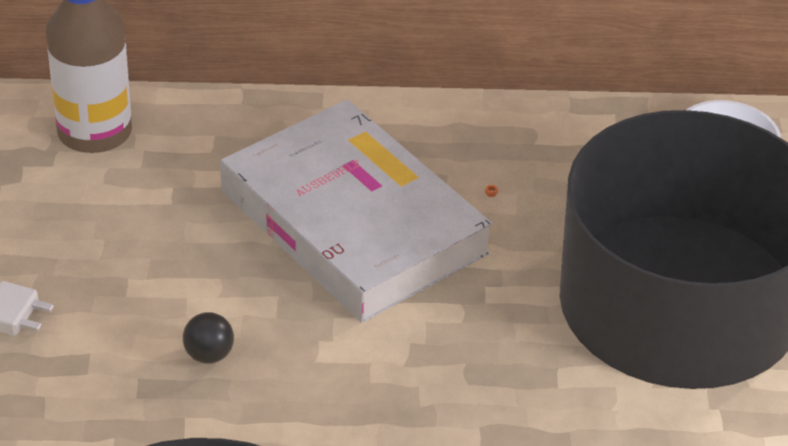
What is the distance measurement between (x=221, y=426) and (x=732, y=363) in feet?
1.28

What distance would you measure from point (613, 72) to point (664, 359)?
694 millimetres

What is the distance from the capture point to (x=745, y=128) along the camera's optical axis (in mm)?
1689

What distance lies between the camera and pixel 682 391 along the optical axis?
163.0cm

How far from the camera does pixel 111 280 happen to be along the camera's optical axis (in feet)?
5.58

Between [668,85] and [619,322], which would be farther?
[668,85]

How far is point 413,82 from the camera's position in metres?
2.26

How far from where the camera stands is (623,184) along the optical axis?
173.1cm

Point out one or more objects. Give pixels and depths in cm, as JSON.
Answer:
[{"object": "ball", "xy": [208, 337], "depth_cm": 161.1}, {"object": "book", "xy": [355, 209], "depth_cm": 172.0}]

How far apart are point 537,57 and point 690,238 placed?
1.751 ft

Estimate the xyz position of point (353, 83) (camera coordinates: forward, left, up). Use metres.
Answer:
(2.266, 0.043, 0.150)

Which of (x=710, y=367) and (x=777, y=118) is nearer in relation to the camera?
(x=710, y=367)

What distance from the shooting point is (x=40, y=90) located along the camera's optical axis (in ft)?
6.14

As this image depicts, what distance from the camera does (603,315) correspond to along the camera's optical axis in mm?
1619

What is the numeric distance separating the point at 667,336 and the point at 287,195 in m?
0.34

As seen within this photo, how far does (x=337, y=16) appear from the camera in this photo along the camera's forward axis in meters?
2.20

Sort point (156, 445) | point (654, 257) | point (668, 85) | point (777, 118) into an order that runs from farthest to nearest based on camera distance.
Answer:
point (668, 85), point (777, 118), point (654, 257), point (156, 445)

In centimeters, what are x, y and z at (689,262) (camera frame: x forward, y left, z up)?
(172.9, -24.1, -3.2)
